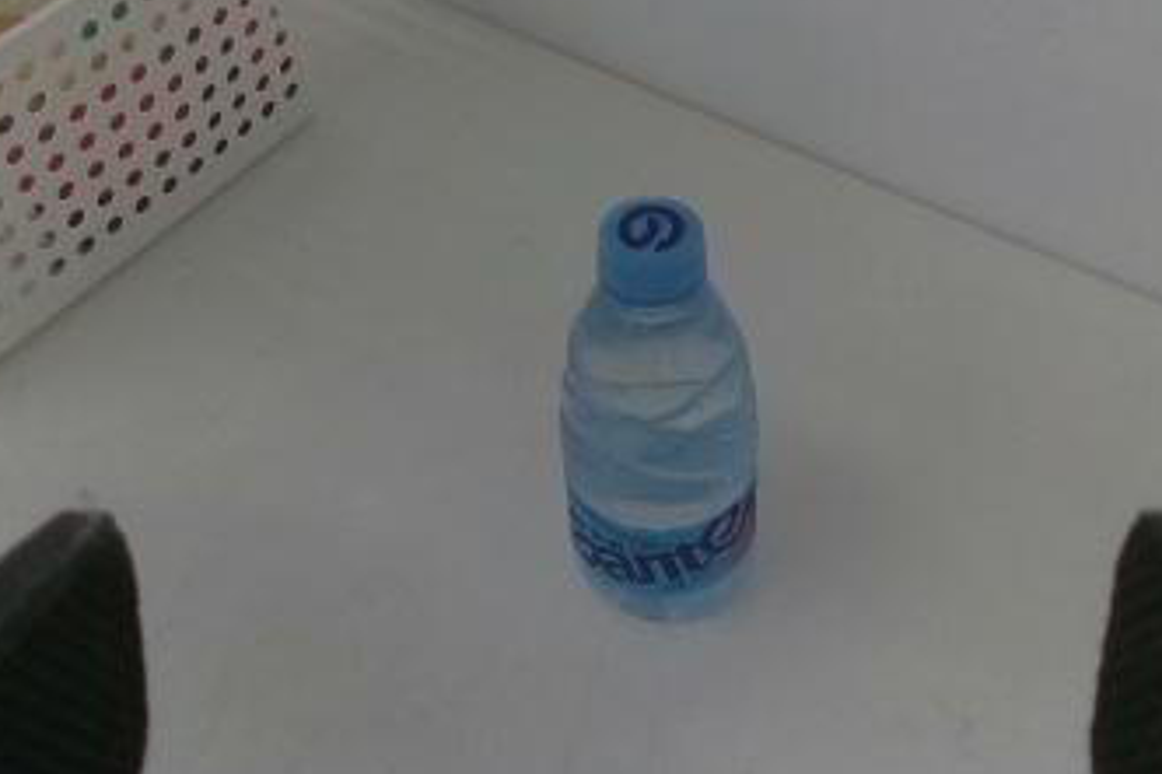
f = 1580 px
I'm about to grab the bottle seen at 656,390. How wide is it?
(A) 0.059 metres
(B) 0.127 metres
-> (A)
